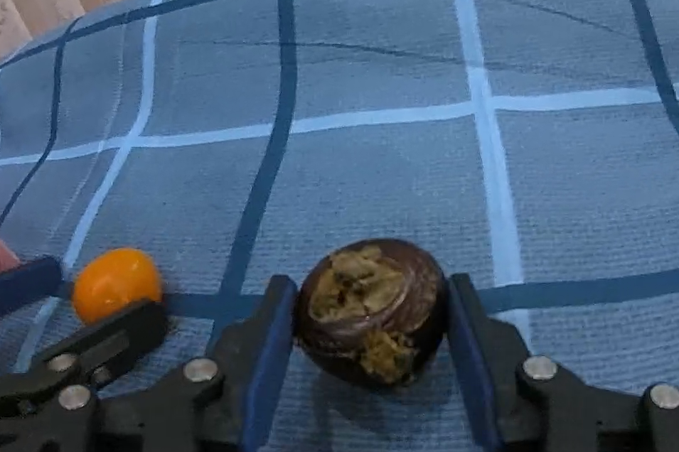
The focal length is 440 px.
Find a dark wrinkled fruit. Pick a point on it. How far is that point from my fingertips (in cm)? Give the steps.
Where the fingertips would meet: at (370, 297), depth: about 12.9 cm
Dark wrinkled fruit: at (370, 314), depth: about 10.1 cm
Ahead = object depth - fingertip depth = 10.1 - 12.9 = -2.8 cm
Right of the fingertips: about 0.0 cm
Down from the fingertips: about -0.4 cm
Straight-line distance = sqrt(ahead^2 + right^2 + down^2) = sqrt((-2.8)^2 + 0.0^2 + (-0.4)^2) = 2.8 cm
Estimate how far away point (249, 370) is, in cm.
7.7
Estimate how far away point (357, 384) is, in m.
0.10
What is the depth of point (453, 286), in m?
0.11
